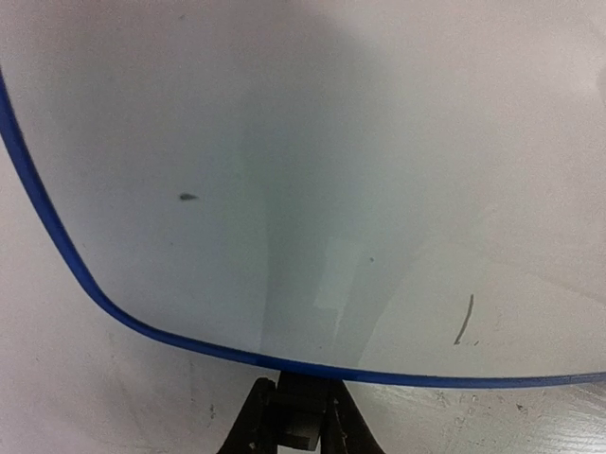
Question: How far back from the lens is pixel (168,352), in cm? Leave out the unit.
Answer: 10.7

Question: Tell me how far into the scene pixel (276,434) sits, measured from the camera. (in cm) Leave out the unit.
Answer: 7.8

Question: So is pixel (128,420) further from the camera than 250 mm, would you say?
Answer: nope

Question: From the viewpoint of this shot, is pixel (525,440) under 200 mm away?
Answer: yep

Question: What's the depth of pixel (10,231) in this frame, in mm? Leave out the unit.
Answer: 122

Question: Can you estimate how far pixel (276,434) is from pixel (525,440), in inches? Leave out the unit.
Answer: 4.1

